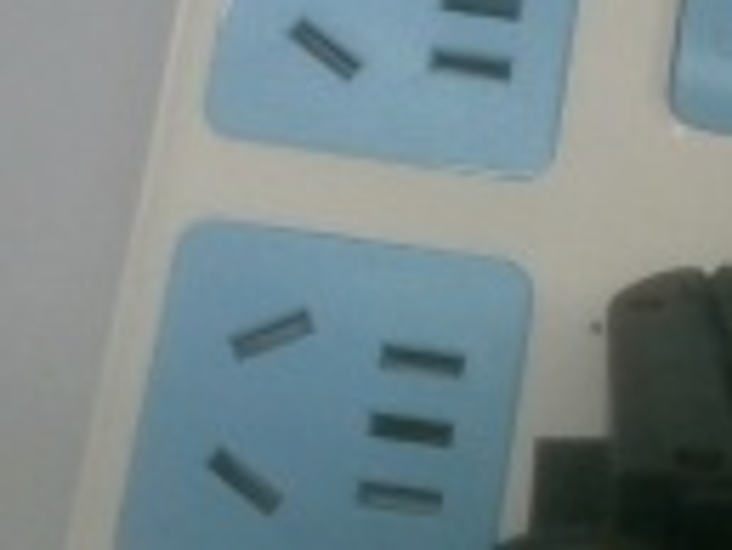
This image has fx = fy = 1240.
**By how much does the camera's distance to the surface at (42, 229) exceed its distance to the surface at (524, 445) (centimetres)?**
about 4.2 cm

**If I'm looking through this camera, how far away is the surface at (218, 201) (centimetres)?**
about 12.2 cm

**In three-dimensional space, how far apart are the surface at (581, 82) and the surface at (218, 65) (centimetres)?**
about 3.5 cm

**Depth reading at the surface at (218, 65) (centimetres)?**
about 12.5 cm

